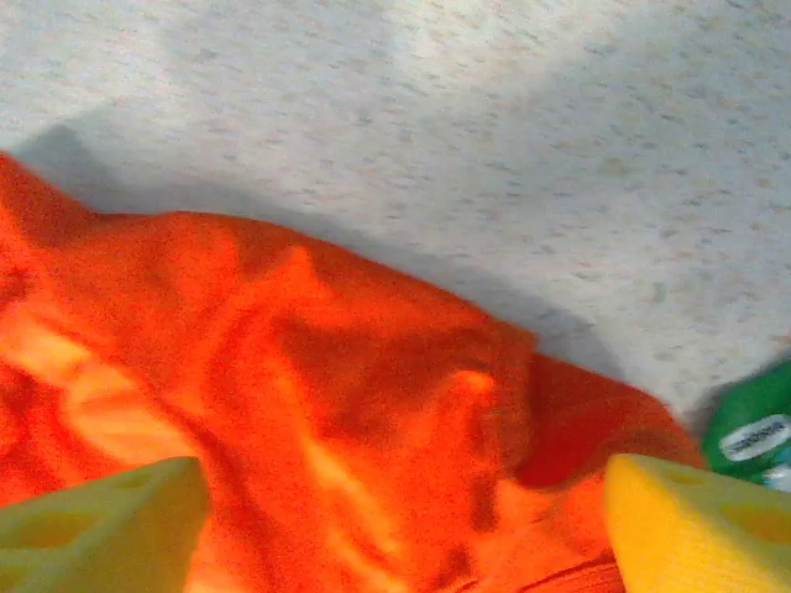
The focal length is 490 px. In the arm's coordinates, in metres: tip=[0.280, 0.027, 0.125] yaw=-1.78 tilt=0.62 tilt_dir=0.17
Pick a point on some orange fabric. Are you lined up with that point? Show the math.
Orange fabric: at (388, 441)
Spot straight below the gripper: (461, 425)
Error right in the picture ≈ -0.026 m
Error up in the picture ≈ -0.006 m
Picture right, in the arm's axes = (cos(yaw), sin(yaw)) = (cos(-1.78), sin(-1.78)) = (-0.208, -0.978)
Picture up, in the arm's axes = (-sin(yaw), cos(yaw)) = (0.978, -0.208)
Move = error right × picture right + error up × picture up = -0.026 × (-0.208, -0.978) + (-0.006) × (0.978, -0.208) = (0.000, 0.027) m
Target = tip + move = (0.280, 0.027) + (0.000, 0.027) = (0.280, 0.054) m
Length of the move = √(0.000² + 0.027²) = 0.027 m
Lined up (within 0.02 m)? 0.027 ≥ 0.02, so no
